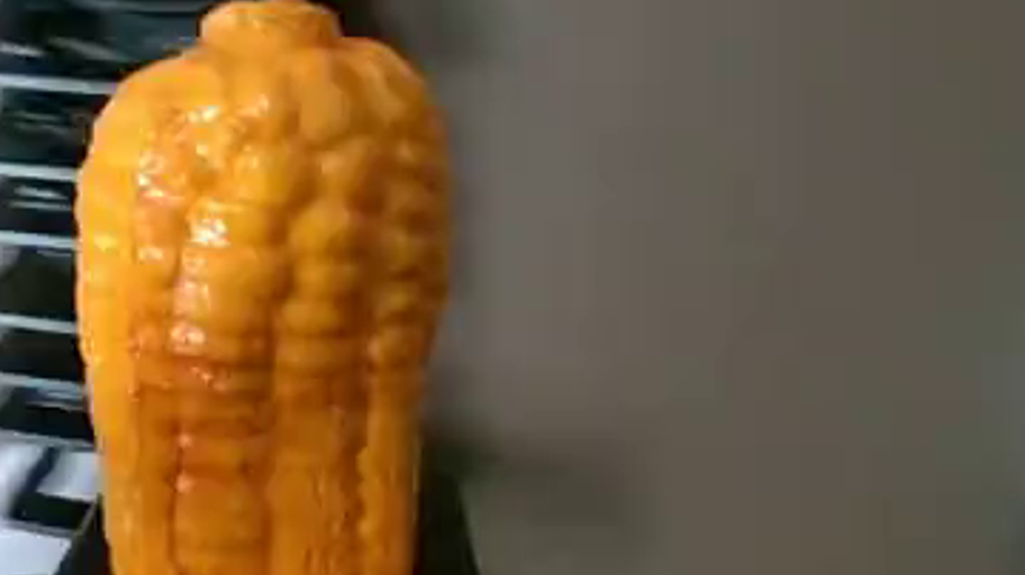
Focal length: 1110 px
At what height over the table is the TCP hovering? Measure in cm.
22.9

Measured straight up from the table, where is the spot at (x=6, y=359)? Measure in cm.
7.1

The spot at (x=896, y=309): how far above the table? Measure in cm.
0.0

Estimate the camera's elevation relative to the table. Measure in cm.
34.7

